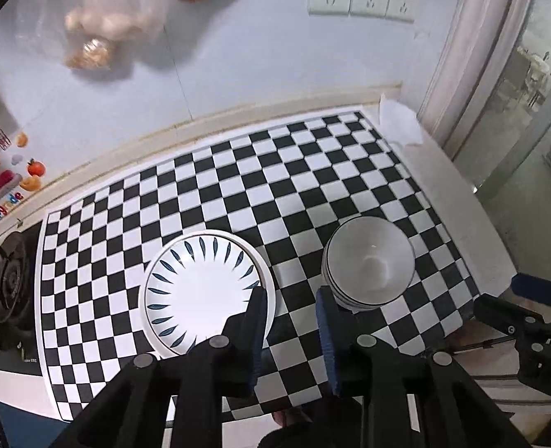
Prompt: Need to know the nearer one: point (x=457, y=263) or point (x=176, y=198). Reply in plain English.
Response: Point (x=457, y=263) is nearer.

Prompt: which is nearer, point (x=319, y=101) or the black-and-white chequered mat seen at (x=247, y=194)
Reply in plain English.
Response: Pretty sure it's the black-and-white chequered mat seen at (x=247, y=194).

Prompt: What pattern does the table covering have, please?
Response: Black-and-white checks

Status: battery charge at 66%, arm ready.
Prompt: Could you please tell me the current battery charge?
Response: 66%

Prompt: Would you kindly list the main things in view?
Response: A plate, a bowl or cup, a chequered mat and dark gripper fingers

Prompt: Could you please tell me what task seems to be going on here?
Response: A gripper seems to be reaching over a table to handle the dishes on it.

